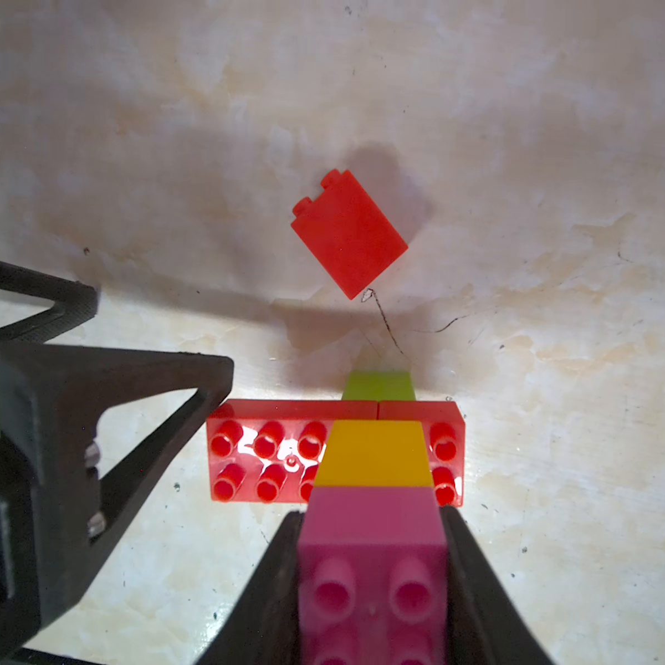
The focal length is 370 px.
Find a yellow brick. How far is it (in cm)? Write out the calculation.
Location: (373, 451)
Endpoints: (324, 453), (427, 453)
Span in pixels = 427 - 324 = 103 px
Actual span ≈ 3.1 cm
Depth = focal length × actual span / span in pixels = 370 × 3.1 / 103 = 11.1 cm
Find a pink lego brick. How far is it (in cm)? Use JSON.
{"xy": [373, 536], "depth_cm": 7.9}
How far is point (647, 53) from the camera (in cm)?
16.7
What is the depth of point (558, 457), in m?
0.195
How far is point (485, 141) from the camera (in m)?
0.175
